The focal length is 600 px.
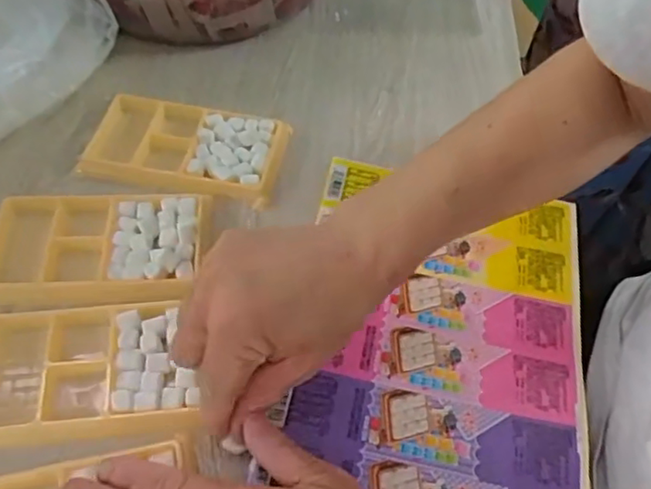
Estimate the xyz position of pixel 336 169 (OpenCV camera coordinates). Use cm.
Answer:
(0.8, -5.4, 42.7)

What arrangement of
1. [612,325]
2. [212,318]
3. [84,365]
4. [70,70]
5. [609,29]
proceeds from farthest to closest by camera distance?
[70,70] > [612,325] > [84,365] > [609,29] > [212,318]

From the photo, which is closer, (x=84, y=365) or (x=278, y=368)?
(x=278, y=368)

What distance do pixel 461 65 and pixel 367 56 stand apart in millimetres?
82

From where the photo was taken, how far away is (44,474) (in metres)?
0.297

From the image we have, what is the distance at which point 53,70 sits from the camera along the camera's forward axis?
42.5 centimetres

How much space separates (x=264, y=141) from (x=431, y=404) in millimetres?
215

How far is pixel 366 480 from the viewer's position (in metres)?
0.308

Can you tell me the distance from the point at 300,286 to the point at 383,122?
23.1 cm

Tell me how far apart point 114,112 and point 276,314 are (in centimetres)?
25.5

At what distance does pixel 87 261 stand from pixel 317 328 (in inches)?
7.17

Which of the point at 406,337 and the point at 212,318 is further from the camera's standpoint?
the point at 406,337

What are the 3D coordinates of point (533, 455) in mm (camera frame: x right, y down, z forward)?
(111, 113, 320)

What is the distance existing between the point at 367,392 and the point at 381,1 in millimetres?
377

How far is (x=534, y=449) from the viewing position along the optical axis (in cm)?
32.1

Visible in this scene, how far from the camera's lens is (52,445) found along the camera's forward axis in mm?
313

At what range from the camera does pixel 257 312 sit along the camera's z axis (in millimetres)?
268

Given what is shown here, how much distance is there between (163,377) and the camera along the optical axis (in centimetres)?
33.1

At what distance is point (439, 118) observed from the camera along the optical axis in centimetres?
47.0

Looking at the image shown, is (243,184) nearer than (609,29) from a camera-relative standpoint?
No

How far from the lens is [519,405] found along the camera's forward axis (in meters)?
0.336

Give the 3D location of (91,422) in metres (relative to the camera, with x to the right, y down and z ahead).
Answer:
(-0.123, 0.093, 0.313)

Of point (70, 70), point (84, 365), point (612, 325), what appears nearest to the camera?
point (84, 365)
